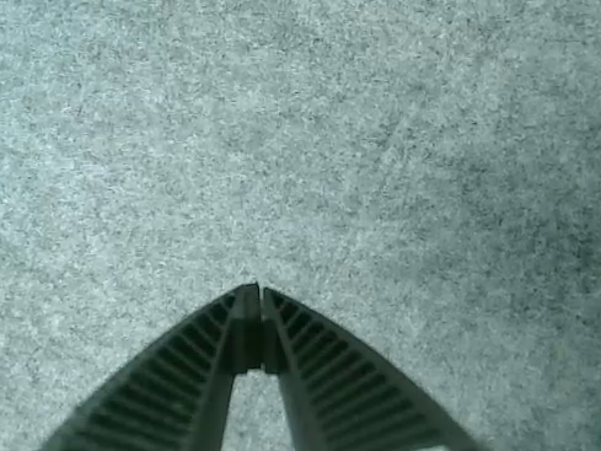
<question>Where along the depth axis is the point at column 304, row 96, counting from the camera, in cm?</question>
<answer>25.9 cm from the camera.</answer>
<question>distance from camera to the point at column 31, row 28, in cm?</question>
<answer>Maybe 26.9 cm.</answer>
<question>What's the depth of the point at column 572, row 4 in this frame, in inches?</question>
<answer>About 9.8 in from the camera.</answer>
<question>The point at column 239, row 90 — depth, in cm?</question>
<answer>Somewhere near 26.1 cm.</answer>
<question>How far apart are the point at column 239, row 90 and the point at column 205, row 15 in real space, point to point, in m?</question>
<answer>That's roughly 0.040 m.</answer>
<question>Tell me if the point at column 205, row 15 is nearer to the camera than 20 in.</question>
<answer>Yes.</answer>
